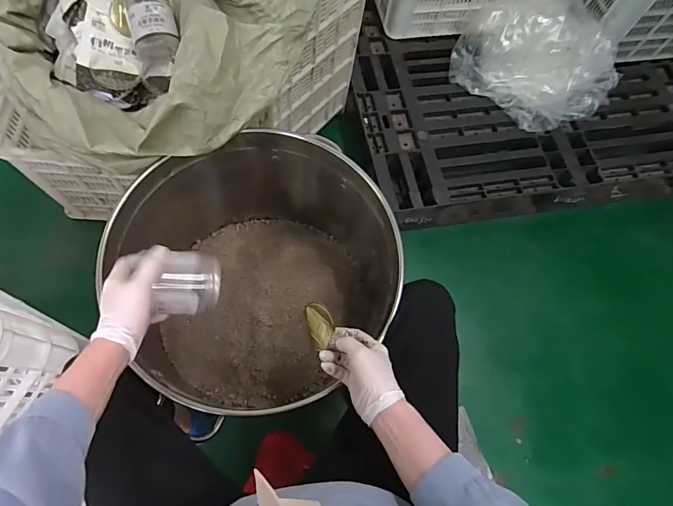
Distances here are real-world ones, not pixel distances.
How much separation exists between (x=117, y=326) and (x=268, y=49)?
55.3 centimetres

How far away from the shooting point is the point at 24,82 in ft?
2.180

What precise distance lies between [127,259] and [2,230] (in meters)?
1.186

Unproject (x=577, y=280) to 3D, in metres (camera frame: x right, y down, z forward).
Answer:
(0.720, 0.084, 1.286)

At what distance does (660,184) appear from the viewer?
1.288 metres

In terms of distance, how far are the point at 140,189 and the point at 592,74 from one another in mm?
1219

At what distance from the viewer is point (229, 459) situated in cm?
103.5

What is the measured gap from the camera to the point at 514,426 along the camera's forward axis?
1.118 meters

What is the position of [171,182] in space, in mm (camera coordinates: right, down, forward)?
(-339, -144, 820)

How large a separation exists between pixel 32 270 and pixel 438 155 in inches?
53.81

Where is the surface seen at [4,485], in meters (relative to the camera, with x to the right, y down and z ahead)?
(-0.268, 0.188, 0.309)

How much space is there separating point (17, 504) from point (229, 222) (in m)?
0.811

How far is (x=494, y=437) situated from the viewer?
1142mm

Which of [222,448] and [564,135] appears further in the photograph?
[564,135]

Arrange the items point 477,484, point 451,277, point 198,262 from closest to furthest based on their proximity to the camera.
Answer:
1. point 477,484
2. point 198,262
3. point 451,277

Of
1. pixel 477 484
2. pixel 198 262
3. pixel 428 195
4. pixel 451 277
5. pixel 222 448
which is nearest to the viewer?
pixel 477 484

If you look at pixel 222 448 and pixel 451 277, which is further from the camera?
pixel 451 277

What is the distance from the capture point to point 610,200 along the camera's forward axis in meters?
1.312

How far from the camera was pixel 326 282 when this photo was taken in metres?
0.911

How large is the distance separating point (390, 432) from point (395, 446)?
0.050 ft

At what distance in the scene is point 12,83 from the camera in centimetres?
69.5

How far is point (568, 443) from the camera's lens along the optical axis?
3.648ft
